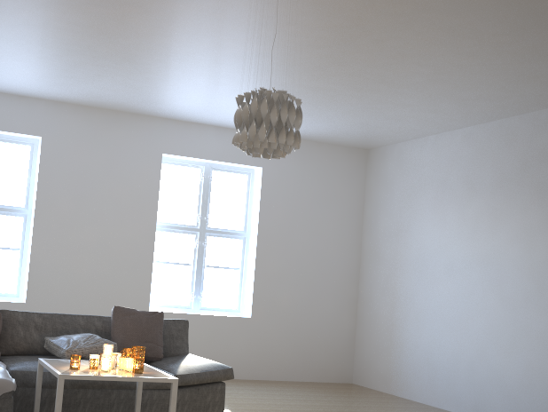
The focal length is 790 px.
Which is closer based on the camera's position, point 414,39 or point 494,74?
point 414,39

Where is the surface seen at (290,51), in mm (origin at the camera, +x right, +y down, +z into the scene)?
(116, -1135, 5827)

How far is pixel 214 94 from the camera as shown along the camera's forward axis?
24.0 ft

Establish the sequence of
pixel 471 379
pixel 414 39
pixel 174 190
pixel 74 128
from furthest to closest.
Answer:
pixel 174 190, pixel 74 128, pixel 471 379, pixel 414 39

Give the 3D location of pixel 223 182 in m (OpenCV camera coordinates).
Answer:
(-0.58, -0.27, 9.08)

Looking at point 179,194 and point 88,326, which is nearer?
point 88,326

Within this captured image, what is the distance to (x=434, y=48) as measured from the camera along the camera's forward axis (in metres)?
5.58

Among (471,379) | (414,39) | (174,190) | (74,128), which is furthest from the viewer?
(174,190)

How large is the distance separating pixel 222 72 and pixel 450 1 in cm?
234

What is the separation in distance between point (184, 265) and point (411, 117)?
2.96 meters

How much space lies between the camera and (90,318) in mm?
5830

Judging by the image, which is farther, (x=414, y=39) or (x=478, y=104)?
(x=478, y=104)

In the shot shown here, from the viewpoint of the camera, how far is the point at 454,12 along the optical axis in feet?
16.0

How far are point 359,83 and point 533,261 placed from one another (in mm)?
2170

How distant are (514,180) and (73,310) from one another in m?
4.49

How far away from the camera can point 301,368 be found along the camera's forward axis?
909 centimetres

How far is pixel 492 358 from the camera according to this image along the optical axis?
7.32 m

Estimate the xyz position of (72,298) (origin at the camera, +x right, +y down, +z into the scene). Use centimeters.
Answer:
(-209, 96, 799)

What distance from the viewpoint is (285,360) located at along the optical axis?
9.00m

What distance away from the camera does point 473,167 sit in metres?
7.86

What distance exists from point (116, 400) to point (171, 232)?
151 inches

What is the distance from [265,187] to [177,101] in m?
1.77

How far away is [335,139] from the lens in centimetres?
913
